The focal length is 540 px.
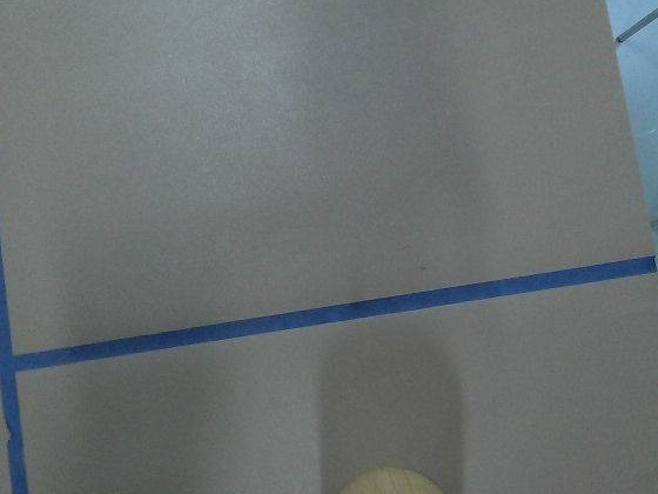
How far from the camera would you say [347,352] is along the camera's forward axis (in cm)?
32.7

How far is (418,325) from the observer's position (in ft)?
1.07

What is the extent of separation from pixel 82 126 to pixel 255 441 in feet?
0.72

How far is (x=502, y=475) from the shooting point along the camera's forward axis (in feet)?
1.05

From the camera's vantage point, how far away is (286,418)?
324 mm

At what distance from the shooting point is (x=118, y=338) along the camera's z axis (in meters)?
0.33

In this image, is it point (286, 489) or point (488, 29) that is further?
point (488, 29)

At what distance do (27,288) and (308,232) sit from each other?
0.576ft

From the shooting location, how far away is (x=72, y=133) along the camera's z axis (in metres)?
0.34

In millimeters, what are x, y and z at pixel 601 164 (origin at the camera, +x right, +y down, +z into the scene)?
(167, -51, 334)

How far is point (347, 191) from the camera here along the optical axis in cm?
33.5

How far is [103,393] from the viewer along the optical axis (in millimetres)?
327

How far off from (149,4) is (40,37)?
2.84 inches

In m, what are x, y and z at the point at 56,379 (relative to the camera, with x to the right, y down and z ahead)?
(-0.165, 0.080, 0.328)

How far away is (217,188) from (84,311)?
0.11 metres

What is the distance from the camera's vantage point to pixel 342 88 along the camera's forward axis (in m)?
0.34

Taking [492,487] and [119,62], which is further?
[119,62]

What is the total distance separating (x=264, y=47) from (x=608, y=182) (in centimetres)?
22.8

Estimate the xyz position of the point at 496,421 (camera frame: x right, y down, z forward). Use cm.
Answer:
(10.0, 10.4, 32.2)

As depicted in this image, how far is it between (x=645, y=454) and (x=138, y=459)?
30.3 centimetres
